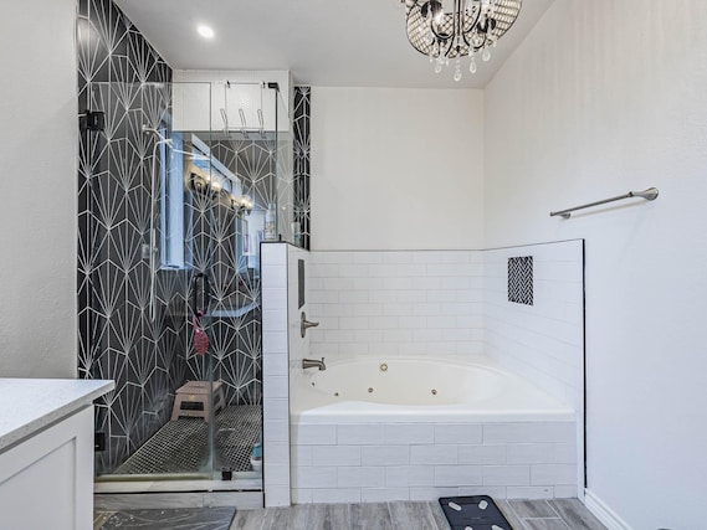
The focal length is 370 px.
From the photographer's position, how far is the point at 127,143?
2.06 metres

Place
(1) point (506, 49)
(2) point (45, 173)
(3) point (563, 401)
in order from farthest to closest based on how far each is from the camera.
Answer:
(1) point (506, 49), (3) point (563, 401), (2) point (45, 173)

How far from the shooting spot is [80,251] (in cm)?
187

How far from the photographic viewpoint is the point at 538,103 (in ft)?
7.47

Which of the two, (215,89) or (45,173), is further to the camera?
(215,89)

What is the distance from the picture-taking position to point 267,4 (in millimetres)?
2071

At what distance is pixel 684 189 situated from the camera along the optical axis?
52.7 inches

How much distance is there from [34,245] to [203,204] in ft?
2.42

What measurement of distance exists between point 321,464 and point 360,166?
2.16 meters

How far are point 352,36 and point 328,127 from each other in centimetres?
77

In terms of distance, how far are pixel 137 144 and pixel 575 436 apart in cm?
283

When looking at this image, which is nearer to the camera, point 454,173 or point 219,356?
point 219,356

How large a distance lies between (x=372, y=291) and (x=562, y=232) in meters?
1.44

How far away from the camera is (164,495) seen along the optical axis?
1.89 metres

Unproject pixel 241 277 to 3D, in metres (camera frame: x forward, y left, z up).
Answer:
(1.98, 0.59, -0.07)

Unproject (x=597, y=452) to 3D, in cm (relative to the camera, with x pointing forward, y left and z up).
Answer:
(181, -117, -90)

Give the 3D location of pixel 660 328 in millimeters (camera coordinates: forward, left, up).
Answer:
(1440, -1164, -240)

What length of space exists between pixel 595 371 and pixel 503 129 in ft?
5.78

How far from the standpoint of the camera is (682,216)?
1.34 meters

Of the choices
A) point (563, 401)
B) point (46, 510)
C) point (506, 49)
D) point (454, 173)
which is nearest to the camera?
point (46, 510)

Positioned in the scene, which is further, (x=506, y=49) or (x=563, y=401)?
(x=506, y=49)

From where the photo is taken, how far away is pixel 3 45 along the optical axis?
4.74 feet

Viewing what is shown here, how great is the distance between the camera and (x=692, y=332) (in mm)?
1303
